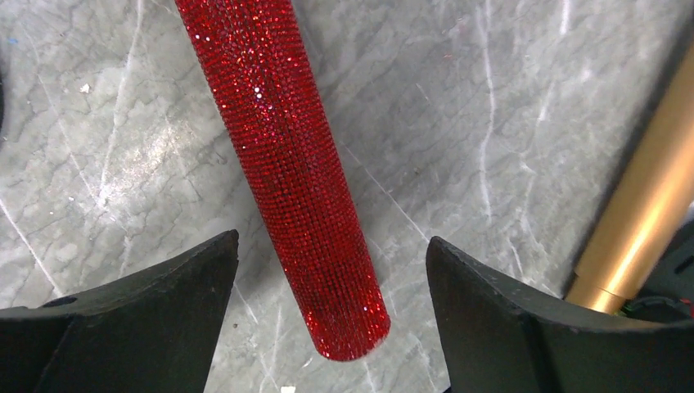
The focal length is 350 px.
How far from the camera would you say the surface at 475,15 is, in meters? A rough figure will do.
It's about 0.17 m away.

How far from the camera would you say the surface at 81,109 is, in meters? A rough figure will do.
It's about 0.15 m away.

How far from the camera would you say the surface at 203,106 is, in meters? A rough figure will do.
It's about 0.16 m away.

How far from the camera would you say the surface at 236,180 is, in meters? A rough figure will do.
It's about 0.17 m away.

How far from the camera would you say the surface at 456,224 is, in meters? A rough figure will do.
It's about 0.20 m away.

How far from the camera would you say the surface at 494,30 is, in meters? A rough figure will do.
It's about 0.17 m away.

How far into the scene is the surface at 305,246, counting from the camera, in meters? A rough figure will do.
Roughly 0.14 m from the viewpoint.

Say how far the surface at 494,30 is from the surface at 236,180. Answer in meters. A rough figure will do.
0.15 m

